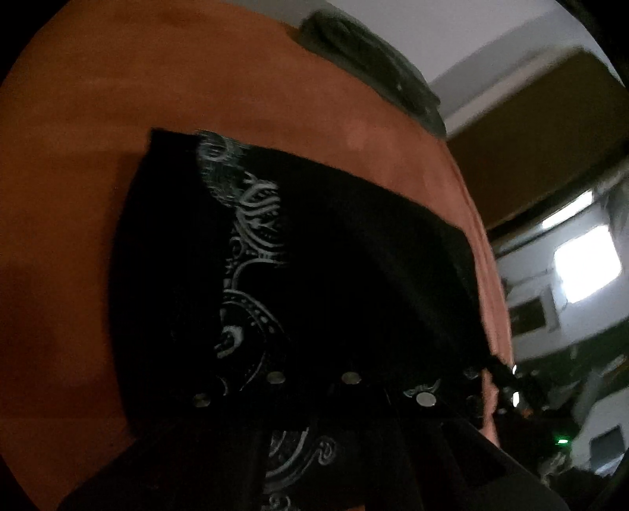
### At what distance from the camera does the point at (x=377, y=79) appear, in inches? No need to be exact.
17 in.

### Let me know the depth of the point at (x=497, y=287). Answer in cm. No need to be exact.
48 cm.

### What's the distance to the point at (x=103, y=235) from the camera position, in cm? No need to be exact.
13 cm.

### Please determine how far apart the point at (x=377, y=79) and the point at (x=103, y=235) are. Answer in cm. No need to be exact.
59 cm.

